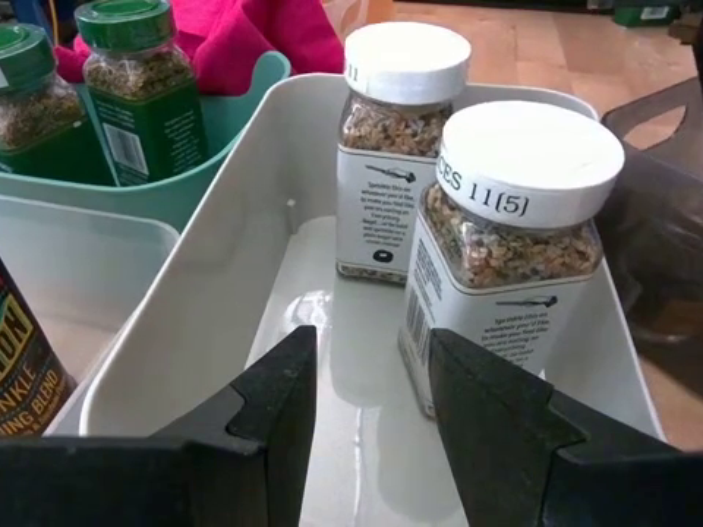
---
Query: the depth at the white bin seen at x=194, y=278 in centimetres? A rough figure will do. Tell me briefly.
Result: Depth: 15cm.
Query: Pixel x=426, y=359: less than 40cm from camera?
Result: yes
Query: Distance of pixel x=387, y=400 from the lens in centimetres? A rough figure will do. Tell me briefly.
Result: About 20cm.
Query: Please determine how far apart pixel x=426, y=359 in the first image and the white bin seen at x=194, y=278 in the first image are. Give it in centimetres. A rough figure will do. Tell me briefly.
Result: approx 9cm
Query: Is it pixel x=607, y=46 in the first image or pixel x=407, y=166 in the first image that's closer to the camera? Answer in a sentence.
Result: Pixel x=407, y=166 in the first image is closer.
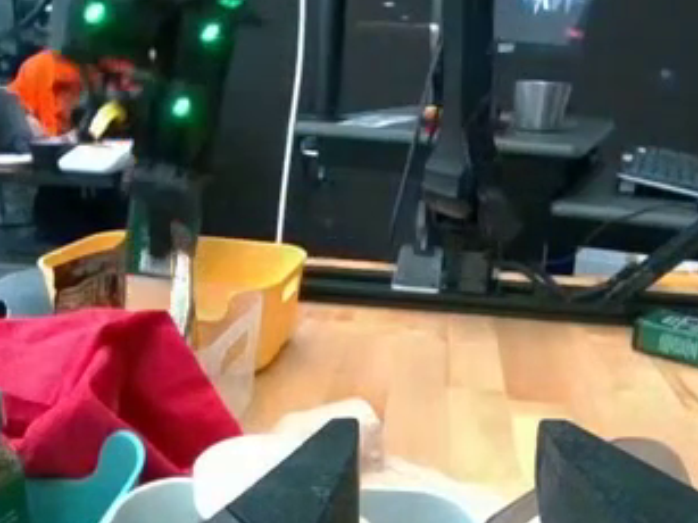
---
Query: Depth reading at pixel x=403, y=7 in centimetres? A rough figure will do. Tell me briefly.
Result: Maybe 304cm.
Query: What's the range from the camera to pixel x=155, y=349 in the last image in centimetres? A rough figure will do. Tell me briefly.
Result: Roughly 42cm.
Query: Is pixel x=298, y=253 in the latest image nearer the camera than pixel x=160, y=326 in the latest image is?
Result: no
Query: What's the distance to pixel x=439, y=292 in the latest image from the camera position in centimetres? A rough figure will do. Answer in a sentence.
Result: Pixel x=439, y=292 in the latest image sits about 81cm away.
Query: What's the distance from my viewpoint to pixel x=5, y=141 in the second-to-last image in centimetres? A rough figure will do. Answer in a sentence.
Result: Pixel x=5, y=141 in the second-to-last image sits about 19cm away.
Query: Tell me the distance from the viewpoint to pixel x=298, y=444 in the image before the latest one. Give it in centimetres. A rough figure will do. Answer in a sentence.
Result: I'd say 8cm.
